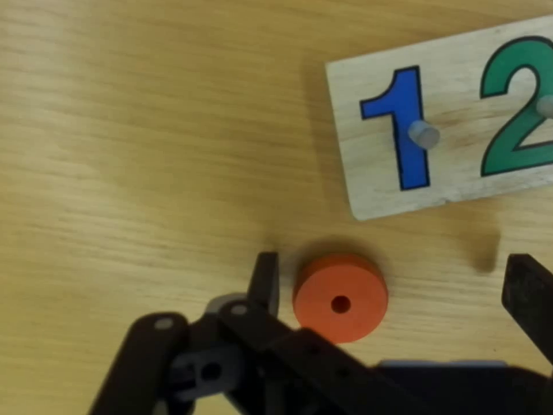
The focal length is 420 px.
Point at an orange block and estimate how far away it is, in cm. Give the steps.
Position in the image: (340, 285)
Endpoints: (292, 298), (388, 298)
Size in pixels = 388 - 292 = 96 px
Actual size ≈ 3.6 cm
Depth = focal length * actual size / size in pixels = 420 * 3.6 / 96 = 15.8 cm
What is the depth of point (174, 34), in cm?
13.3
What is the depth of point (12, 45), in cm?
13.3
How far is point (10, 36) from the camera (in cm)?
13.2
